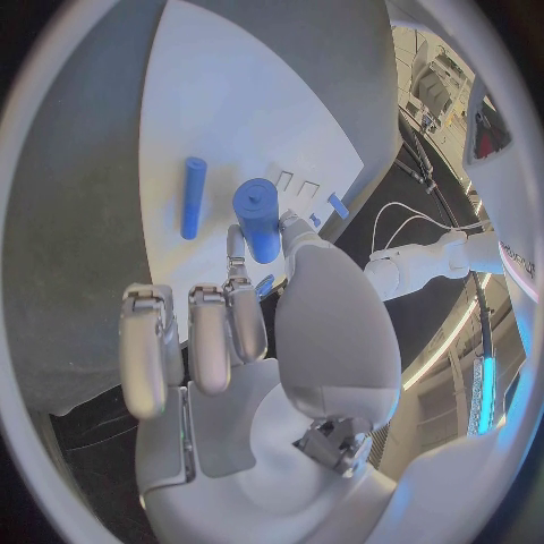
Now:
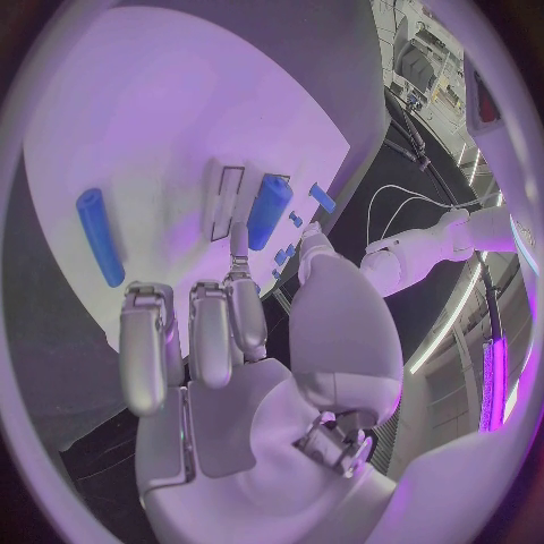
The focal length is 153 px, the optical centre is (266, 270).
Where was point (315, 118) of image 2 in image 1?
[340, 141]
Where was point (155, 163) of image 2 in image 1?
[239, 154]
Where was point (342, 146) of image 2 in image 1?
[356, 162]
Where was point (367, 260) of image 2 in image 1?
[371, 265]
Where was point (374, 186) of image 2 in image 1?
[382, 202]
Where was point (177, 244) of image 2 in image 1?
[233, 218]
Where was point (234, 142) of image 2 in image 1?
[287, 152]
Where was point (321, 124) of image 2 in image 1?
[344, 145]
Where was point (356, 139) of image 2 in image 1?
[369, 158]
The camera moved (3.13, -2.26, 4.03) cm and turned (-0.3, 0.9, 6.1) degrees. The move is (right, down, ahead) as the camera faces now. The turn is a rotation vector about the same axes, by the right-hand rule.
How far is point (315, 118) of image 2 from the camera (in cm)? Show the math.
In image 1: (340, 141)
Lens distortion: too large to triangulate
Depth by eye ≈ 13.0 cm
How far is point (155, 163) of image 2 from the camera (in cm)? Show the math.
In image 1: (239, 154)
Lens distortion: too large to triangulate
Depth by eye ≈ 6.4 cm
